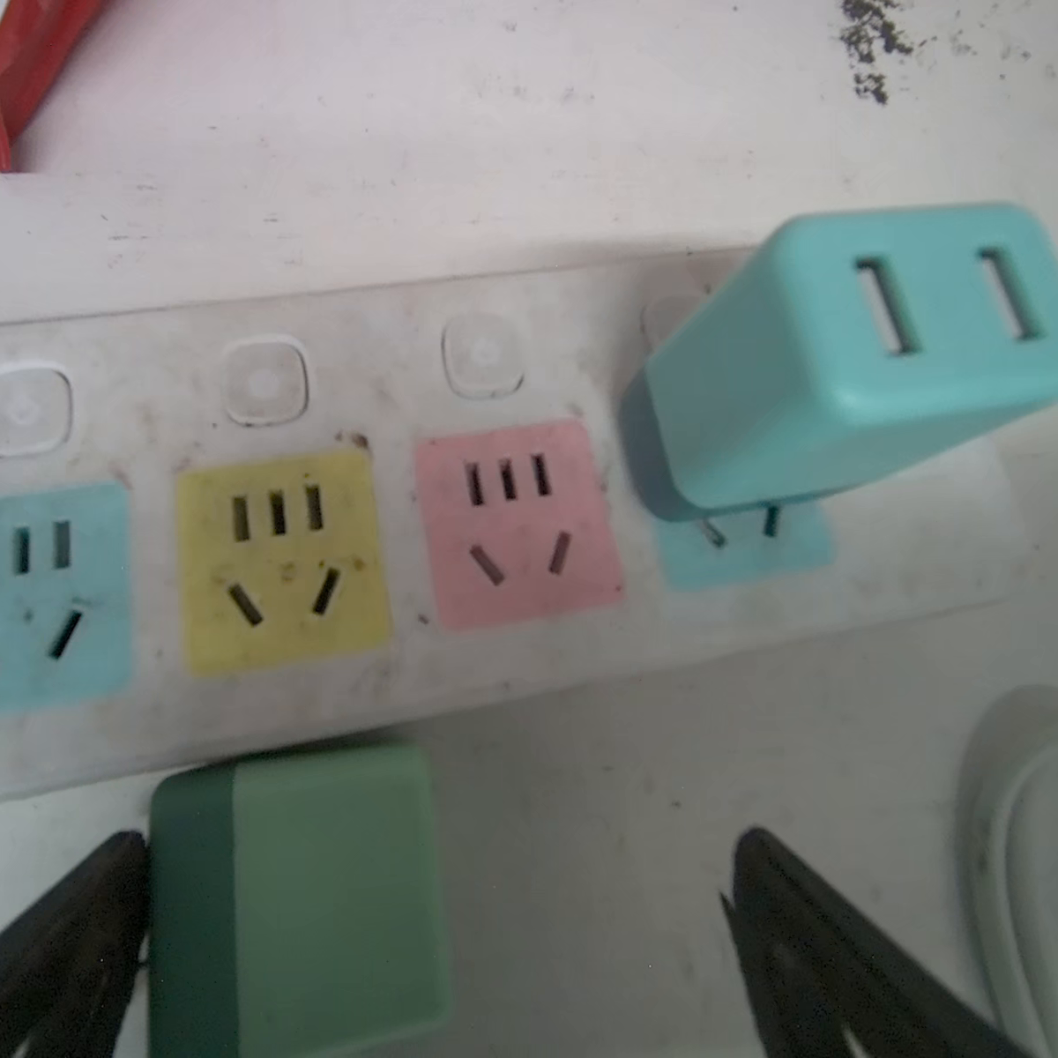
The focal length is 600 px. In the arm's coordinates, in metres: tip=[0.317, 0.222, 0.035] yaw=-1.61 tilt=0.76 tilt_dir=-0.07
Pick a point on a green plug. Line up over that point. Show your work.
Green plug: pixel (324, 897)
Spot straight below the gripper: (436, 858)
Error right in the image ≈ -0.017 m
Error up in the image ≈ -0.004 m
Image right, in the arm's axes = (cos(yaw), sin(yaw)) = (cos(-1.61), sin(-1.61)) = (-0.039, -0.999)
Image up, in the arm's axes = (-sin(yaw), cos(yaw)) = (0.999, -0.039)
Move = error right * image right + error up * image up = -0.017 * (-0.039, -0.999) + (-0.004) * (0.999, -0.039) = (-0.003, 0.017) m
Target = tip + move = (0.317, 0.222) + (-0.003, 0.017) = (0.314, 0.239) m
Length of the move = sqrt((-0.003)^2 + 0.017^2) = 0.017 m
Lined up before the move (within 0.02 m)? 0.017 < 0.02, so yes
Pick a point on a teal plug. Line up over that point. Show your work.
Teal plug: pixel (863, 358)
Spot straight below the gripper: (436, 858)
Error right in the image ≈ 0.046 m
Error up in the image ≈ 0.057 m
Image right, in the arm's axes = (cos(yaw), sin(yaw)) = (cos(-1.61), sin(-1.61)) = (-0.039, -0.999)
Image up, in the arm's axes = (-sin(yaw), cos(yaw)) = (0.999, -0.039)
Move = error right * image right + error up * image up = 0.046 * (-0.039, -0.999) + 0.057 * (0.999, -0.039) = (0.055, -0.048) m
Target = tip + move = (0.317, 0.222) + (0.055, -0.048) = (0.372, 0.174) m
Length of the move = sqrt(0.055^2 + (-0.048)^2) = 0.073 m
Lined up before the move (within 0.02 m)? 0.073 >= 0.02, so no
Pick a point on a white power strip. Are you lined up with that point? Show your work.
White power strip: pixel (149, 404)
Spot straight below the gripper: (436, 858)
Error right in the image ≈ -0.053 m
Error up in the image ≈ 0.071 m
Image right, in the arm's axes = (cos(yaw), sin(yaw)) = (cos(-1.61), sin(-1.61)) = (-0.039, -0.999)
Image up, in the arm's axes = (-sin(yaw), cos(yaw)) = (0.999, -0.039)
Move = error right * image right + error up * image up = -0.053 * (-0.039, -0.999) + 0.071 * (0.999, -0.039) = (0.073, 0.050) m
Target = tip + move = (0.317, 0.222) + (0.073, 0.050) = (0.390, 0.272) m
Length of the move = sqrt(0.073^2 + 0.050^2) = 0.088 m
Lined up (within 0.02 m)? 0.088 >= 0.02, so no
